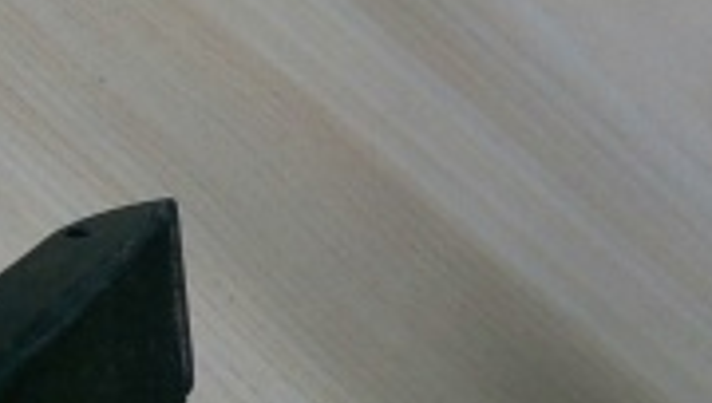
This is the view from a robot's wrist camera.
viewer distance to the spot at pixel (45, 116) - 18.7 centimeters
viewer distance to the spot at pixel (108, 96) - 18.6 centimeters
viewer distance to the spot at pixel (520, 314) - 16.3 centimeters
